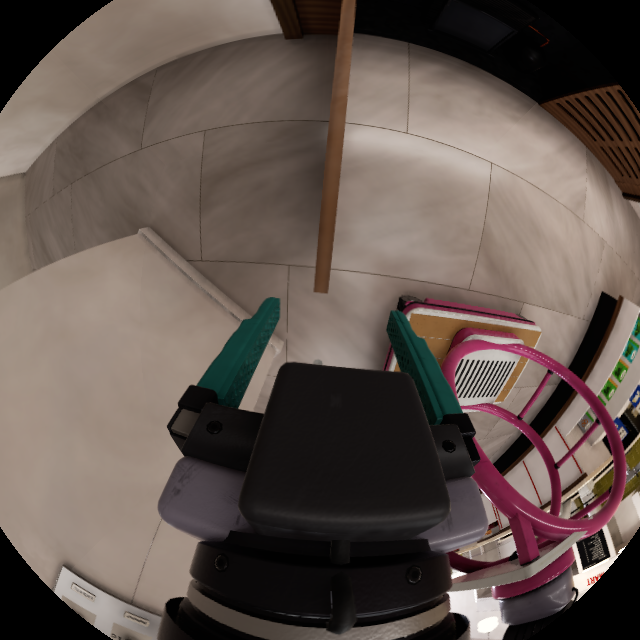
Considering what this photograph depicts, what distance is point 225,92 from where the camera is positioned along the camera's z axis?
56.1 centimetres

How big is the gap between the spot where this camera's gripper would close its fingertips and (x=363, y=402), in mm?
129

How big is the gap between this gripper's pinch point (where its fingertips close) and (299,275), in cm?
78.6

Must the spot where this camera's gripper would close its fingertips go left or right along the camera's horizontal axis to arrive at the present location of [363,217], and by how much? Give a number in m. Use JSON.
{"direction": "right", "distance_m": 0.154}

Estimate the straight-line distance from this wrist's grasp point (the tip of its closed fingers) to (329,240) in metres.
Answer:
0.124

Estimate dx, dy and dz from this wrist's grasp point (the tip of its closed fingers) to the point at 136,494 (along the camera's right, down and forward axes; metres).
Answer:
(-0.404, 0.378, 0.106)

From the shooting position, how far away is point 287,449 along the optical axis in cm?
3.1

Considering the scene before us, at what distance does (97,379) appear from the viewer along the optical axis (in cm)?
36.7

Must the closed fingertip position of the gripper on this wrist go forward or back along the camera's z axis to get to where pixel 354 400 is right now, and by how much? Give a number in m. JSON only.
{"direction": "back", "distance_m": 0.127}

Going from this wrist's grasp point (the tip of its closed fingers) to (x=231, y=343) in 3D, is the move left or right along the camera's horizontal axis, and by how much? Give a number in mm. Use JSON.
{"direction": "left", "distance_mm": 55}

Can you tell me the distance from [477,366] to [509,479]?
6.121 ft

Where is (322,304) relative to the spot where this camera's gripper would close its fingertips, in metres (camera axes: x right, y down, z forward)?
(0.000, -0.062, 0.812)

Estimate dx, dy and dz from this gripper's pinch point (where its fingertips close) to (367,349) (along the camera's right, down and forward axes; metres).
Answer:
(0.215, 0.144, 0.900)

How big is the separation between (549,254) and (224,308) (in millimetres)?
1665

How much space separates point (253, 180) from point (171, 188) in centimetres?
41.4

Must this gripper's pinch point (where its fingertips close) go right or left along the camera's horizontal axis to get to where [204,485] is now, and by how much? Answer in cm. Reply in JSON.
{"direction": "left", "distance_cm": 3.7}

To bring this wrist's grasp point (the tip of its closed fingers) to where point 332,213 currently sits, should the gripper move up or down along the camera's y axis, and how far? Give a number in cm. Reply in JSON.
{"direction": "up", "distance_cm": 11.6}

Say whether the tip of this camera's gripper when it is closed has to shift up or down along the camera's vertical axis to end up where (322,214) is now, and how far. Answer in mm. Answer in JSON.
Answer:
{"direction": "up", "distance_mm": 116}

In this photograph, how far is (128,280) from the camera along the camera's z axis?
61.8 cm

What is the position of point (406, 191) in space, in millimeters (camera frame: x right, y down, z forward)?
(330, -490, 738)
